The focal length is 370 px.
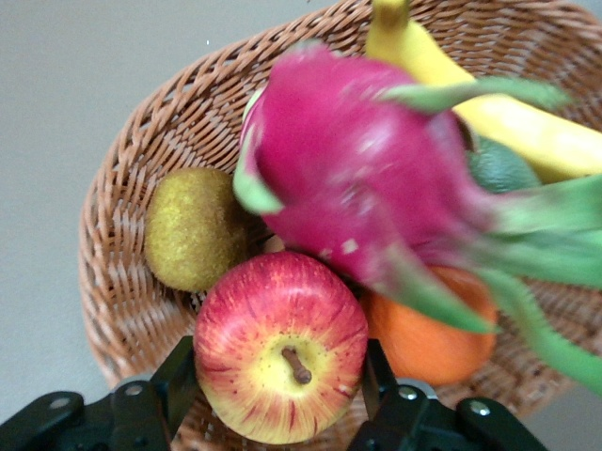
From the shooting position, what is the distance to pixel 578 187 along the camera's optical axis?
4.36 inches

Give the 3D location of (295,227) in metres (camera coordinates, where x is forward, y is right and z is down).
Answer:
(0.132, -0.003, -0.001)

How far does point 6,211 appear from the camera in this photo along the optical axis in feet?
0.793

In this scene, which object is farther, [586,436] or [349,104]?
[586,436]

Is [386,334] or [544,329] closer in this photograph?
[544,329]

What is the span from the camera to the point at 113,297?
18.0 cm

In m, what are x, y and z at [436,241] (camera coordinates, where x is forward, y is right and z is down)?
(0.116, 0.042, 0.004)

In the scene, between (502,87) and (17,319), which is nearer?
(502,87)

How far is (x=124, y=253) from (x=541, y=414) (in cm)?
29.1

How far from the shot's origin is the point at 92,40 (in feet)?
0.858

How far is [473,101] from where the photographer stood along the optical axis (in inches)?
8.68

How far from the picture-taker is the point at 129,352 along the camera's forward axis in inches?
6.91

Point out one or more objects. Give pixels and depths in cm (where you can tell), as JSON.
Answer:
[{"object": "yellow banana", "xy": [490, 103]}, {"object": "red-and-yellow apple", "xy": [279, 358], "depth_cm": 13.1}, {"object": "orange fruit", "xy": [429, 339], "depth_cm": 16.9}, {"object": "magenta dragon fruit", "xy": [357, 178], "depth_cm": 11.1}, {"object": "brownish oval fruit", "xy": [194, 228], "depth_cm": 17.9}]

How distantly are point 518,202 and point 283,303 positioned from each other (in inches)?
3.34

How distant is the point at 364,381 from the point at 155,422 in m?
0.080

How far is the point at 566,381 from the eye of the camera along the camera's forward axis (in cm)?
19.2

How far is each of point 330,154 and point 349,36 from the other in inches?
5.45

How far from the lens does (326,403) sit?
0.428 ft
